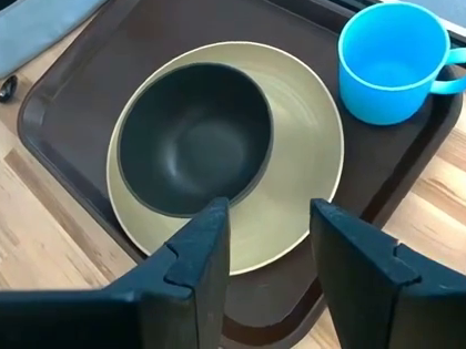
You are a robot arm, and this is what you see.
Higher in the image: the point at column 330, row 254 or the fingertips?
The fingertips are higher in the image.
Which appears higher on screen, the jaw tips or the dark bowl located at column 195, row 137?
In the camera image, the dark bowl located at column 195, row 137 appears higher than the jaw tips.
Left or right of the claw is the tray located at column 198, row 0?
Left.
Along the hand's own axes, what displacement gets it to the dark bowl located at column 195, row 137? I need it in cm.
Move the gripper 6.0 cm left, 6.6 cm down and 27.1 cm forward.
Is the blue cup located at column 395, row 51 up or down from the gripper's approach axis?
In the gripper's frame, pointing straight at the blue cup located at column 395, row 51 requires the gripper to move up.
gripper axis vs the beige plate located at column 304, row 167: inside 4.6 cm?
no
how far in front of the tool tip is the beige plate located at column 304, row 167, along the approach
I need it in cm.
Roughly 24.1 cm ahead of the tips.
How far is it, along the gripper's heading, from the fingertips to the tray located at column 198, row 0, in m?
Still 0.433 m.
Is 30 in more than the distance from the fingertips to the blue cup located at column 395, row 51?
yes
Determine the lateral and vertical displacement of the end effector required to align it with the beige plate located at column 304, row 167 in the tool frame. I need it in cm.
Move 5.2 cm right and 8.8 cm down.
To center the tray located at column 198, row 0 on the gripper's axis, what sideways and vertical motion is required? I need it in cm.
The alignment correction needed for the tray located at column 198, row 0 in the gripper's frame is 7.1 cm left and 7.6 cm up.
